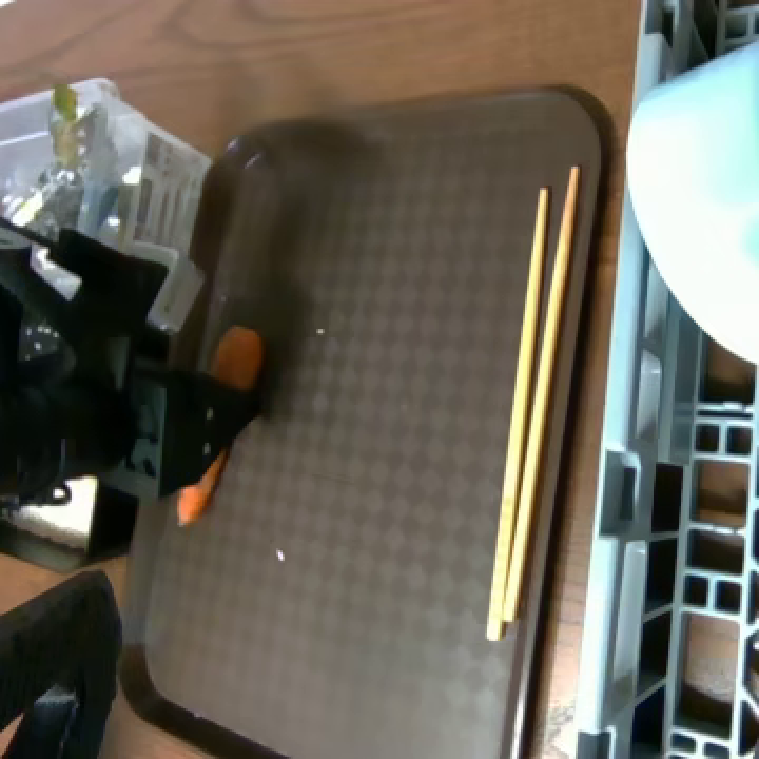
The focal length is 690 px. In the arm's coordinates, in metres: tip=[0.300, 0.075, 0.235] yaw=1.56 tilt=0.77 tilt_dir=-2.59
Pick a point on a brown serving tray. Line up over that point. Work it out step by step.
Brown serving tray: at (308, 652)
Where the gripper would land: (731, 553)
Error right in the picture ≈ -0.241 m
Error up in the picture ≈ -0.065 m
Picture right, in the arm's axes = (cos(yaw), sin(yaw)) = (cos(1.56), sin(1.56)) = (0.011, 1.000)
Picture up, in the arm's axes = (-sin(yaw), cos(yaw)) = (-1.000, 0.011)
Move = error right × picture right + error up × picture up = -0.241 × (0.011, 1.000) + (-0.065) × (-1.000, 0.011) = (0.062, -0.242) m
Target = tip + move = (0.300, 0.075) + (0.062, -0.242) = (0.362, -0.167) m
Length of the move = √(0.062² + (-0.242)²) = 0.250 m
Lined up before the move (within 0.02 m)? 0.250 ≥ 0.02, so no
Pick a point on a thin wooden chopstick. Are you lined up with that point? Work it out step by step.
Thin wooden chopstick: at (542, 201)
Where the gripper would land: (731, 553)
Error right in the picture ≈ -0.087 m
Error up in the picture ≈ 0.185 m
Picture right, in the arm's axes = (cos(yaw), sin(yaw)) = (cos(1.56), sin(1.56)) = (0.011, 1.000)
Picture up, in the arm's axes = (-sin(yaw), cos(yaw)) = (-1.000, 0.011)
Move = error right × picture right + error up × picture up = -0.087 × (0.011, 1.000) + 0.185 × (-1.000, 0.011) = (-0.186, -0.085) m
Target = tip + move = (0.300, 0.075) + (-0.186, -0.085) = (0.114, -0.010) m
Length of the move = √((-0.186)² + (-0.085)²) = 0.205 m
Lined up (within 0.02 m)? 0.205 ≥ 0.02, so no
